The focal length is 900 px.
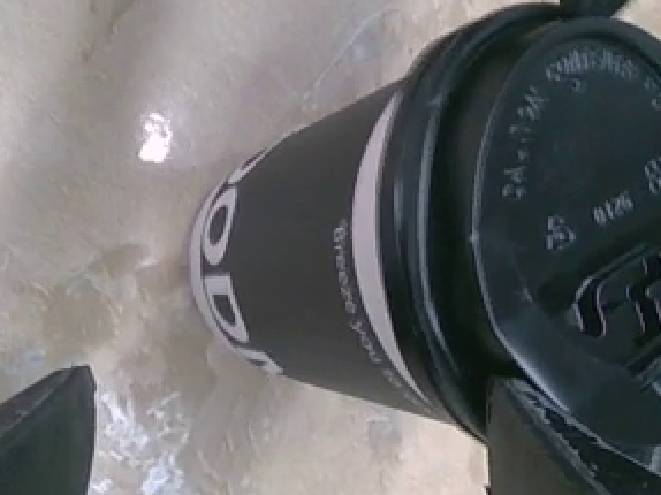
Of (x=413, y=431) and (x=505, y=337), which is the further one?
(x=413, y=431)

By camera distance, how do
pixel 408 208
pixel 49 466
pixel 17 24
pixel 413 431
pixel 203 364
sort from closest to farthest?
1. pixel 49 466
2. pixel 408 208
3. pixel 17 24
4. pixel 203 364
5. pixel 413 431

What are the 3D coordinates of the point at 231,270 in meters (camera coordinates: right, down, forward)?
(-0.023, 0.005, 0.213)

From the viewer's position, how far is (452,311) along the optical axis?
144mm

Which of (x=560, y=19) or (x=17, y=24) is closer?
(x=560, y=19)

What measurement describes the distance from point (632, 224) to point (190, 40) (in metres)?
0.138

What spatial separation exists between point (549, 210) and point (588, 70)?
0.029 metres

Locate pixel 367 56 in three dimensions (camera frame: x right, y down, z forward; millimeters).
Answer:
(12, -60, 283)

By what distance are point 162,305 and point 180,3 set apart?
83 mm

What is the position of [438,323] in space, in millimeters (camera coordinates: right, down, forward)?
(17, 12, 143)

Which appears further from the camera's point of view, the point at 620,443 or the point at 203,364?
the point at 203,364

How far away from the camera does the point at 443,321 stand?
0.143 meters

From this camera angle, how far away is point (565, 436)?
11.2 cm

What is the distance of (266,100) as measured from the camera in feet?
0.856

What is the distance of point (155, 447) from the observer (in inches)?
9.25

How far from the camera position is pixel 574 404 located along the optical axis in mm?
147

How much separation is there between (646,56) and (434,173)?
55 millimetres

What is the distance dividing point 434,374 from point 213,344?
11.2 cm

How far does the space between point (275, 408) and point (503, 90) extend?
13.7 cm

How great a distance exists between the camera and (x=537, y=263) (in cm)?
14.7

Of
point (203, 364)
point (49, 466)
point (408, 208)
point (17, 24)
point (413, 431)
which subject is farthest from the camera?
point (413, 431)

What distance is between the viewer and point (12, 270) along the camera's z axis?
0.217m

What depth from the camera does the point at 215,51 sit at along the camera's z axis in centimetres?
25.2
